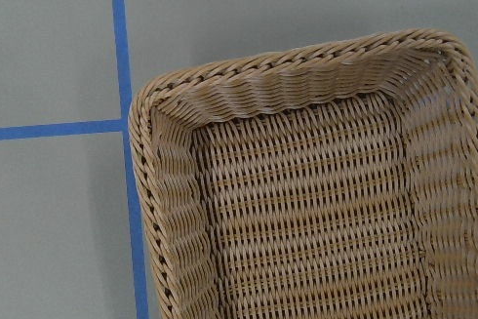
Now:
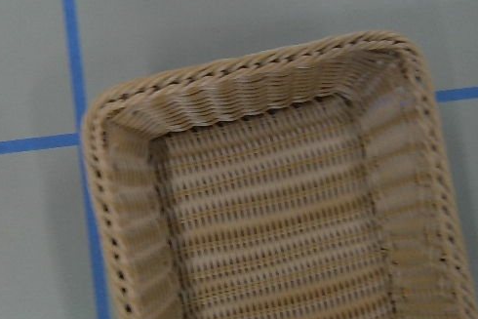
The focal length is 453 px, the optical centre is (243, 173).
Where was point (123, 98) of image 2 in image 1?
[169, 87]
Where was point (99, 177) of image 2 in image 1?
[144, 163]
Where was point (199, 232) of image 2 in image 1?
[237, 222]
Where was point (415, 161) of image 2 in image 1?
[459, 162]
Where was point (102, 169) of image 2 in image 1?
[147, 156]
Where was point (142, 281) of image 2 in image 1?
[182, 267]
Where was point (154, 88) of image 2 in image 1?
[200, 78]
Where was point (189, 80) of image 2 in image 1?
[234, 72]
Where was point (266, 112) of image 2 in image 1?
[308, 107]
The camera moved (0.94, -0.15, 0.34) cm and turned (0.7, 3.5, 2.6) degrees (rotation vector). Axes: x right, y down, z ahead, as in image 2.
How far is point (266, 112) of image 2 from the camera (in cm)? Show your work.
Match in image 1: (308, 107)
Lens distortion: small
With the camera's turn undone = (308, 107) rotated by (-0.7, -3.5, -2.6) degrees = (277, 111)
Shift in x = 277 − 266 = 11 px
Pixels from centre = 277 − 243 = 34 px
Depth = (focal length × move right − pixels from centre × move ahead) / shift = (453 × 0.94 − 34 × 0.34) / 11 = (425.82 − 11.56) / 11 = 414.26 / 11 = 37.7 cm
